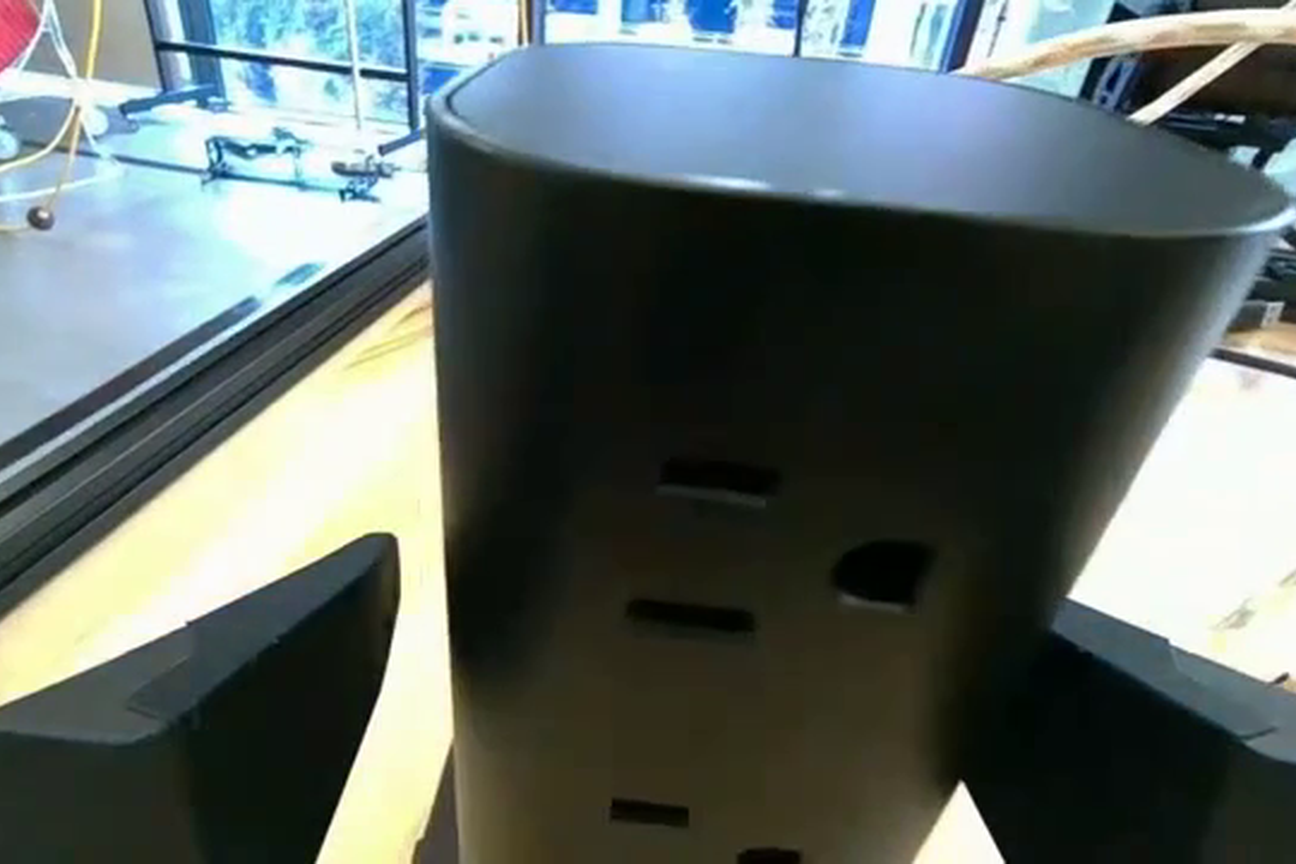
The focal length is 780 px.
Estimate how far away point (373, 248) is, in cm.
40.6
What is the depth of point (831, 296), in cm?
5.3
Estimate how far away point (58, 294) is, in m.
2.192
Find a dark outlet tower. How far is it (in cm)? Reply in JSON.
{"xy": [838, 289], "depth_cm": 5.2}
